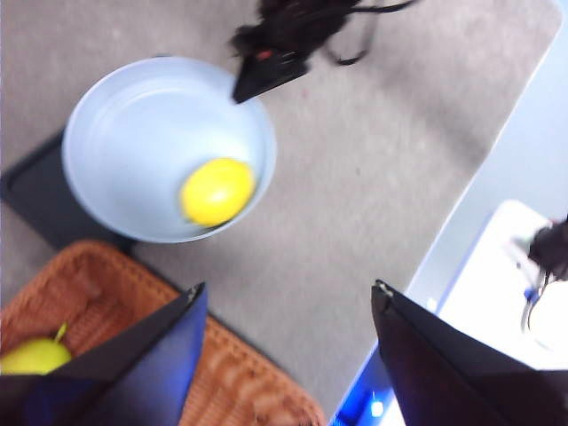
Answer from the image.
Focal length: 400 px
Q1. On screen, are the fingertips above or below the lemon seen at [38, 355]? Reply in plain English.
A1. In the photo, the fingertips are above the lemon seen at [38, 355].

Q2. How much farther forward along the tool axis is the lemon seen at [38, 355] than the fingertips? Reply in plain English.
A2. To be level with the lemon seen at [38, 355], the gripper must still advance 6.3 in.

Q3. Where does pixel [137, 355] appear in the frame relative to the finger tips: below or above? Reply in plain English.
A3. Pixel [137, 355] appears below the finger tips in the frame.

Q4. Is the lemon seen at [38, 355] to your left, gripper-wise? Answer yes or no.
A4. Yes.

